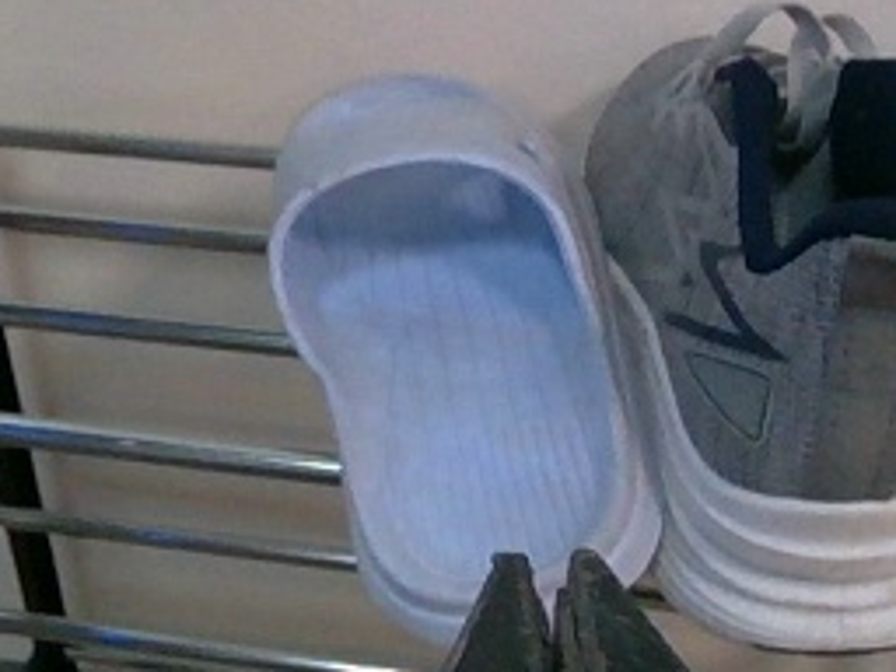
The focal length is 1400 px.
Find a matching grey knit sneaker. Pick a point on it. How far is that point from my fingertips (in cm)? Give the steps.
Where the fingertips would meet: pixel (547, 595), depth ≈ 10.0 cm
Matching grey knit sneaker: pixel (792, 267), depth ≈ 31.3 cm
Ahead = object depth - fingertip depth = 31.3 - 10.0 = 21.3 cm
Right of the fingertips ≈ 7.2 cm
Down from the fingertips ≈ -2.6 cm
Distance = sqrt(ahead^2 + right^2 + down^2) = sqrt(21.3^2 + 7.2^2 + (-2.6)^2) = 22.6 cm
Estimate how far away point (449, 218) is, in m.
0.464
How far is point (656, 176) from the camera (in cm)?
42.1
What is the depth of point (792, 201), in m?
0.424
